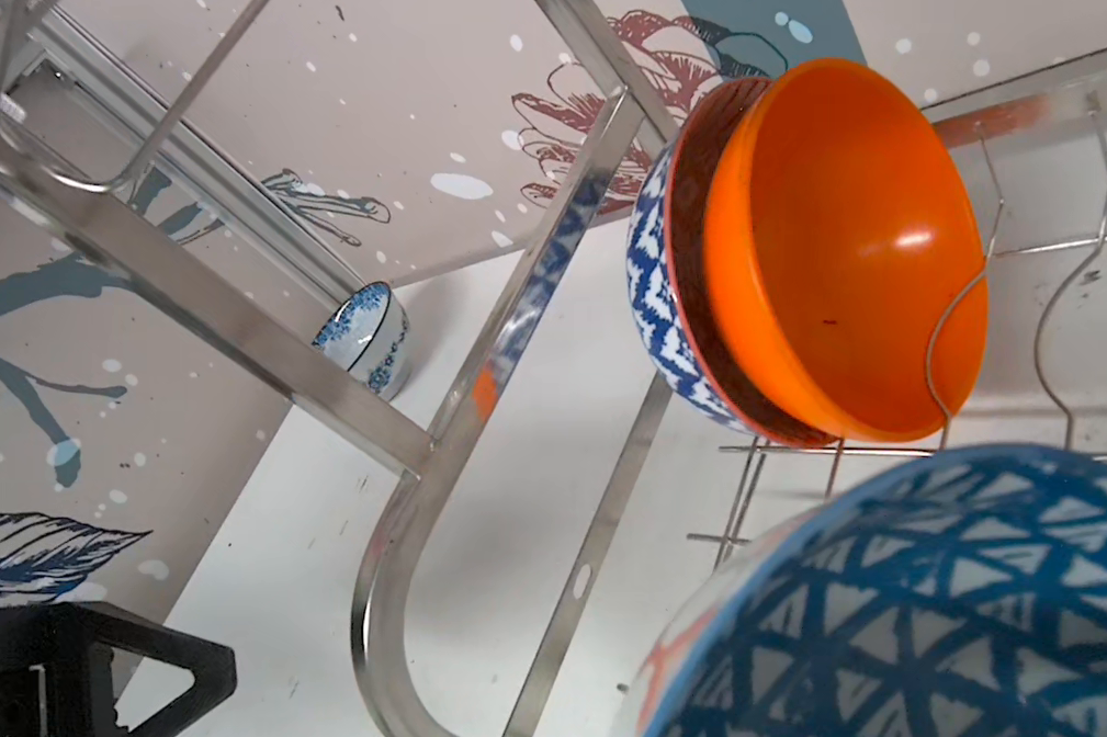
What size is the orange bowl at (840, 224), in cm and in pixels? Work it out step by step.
True size ≈ 11.3 cm
Edge pixels: (797, 418), (885, 79)
Size in pixels = √((885 - 797)² + (418 - 79)²) = 350 px
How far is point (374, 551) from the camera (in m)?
0.21
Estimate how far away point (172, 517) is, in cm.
75.5
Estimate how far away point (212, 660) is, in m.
0.26
